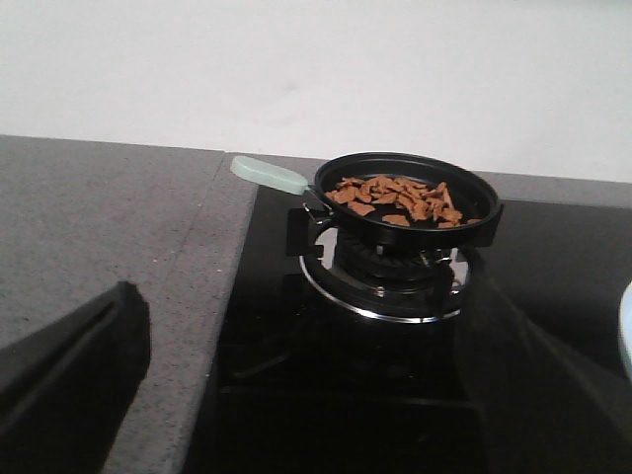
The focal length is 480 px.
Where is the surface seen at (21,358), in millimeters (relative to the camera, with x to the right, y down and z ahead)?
(-43, 21, 70)

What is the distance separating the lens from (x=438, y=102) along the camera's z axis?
26.48 inches

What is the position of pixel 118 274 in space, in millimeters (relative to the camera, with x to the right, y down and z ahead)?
(-178, 53, 435)

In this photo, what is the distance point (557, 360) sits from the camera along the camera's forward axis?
7.7 cm

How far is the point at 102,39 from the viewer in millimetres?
632

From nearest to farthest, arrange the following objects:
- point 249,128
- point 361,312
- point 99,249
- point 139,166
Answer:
point 361,312 < point 99,249 < point 139,166 < point 249,128

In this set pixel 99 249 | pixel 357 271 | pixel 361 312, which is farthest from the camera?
pixel 99 249

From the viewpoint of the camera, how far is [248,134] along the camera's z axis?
2.293 feet

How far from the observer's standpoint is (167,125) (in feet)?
2.27

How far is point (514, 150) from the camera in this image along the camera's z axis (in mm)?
709

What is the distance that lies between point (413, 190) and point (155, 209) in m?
0.28

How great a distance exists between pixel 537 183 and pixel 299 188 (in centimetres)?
45.5

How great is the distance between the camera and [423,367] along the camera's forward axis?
0.36 meters

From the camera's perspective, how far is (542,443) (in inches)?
3.05

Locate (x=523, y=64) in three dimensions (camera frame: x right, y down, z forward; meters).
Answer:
(0.274, -0.199, 0.645)

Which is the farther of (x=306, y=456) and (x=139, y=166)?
(x=139, y=166)

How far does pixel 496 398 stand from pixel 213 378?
0.920 ft

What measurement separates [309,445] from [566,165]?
604 mm

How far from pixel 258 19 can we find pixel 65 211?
0.33 m

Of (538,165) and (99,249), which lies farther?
(538,165)

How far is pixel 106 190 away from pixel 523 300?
0.47 m

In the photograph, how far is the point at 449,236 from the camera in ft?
1.23

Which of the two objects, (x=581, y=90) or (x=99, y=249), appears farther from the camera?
(x=581, y=90)
